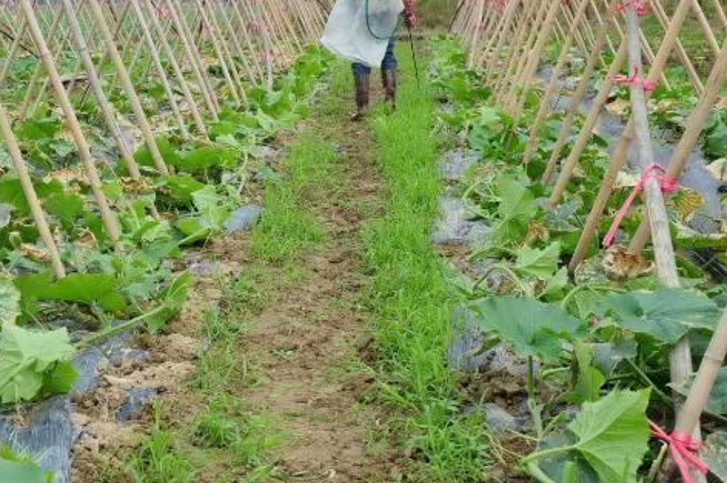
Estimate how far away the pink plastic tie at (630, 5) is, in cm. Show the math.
Edges: (617, 5), (647, 9)
True size ≈ 11.5 cm
Apparent size = √((647 − 617)² + (9 − 5)²) = 30 px
Focal length ≈ 890 px
Depth = focal length × true size / apparent size = 890 × 11.5 / 30 = 341.2 cm
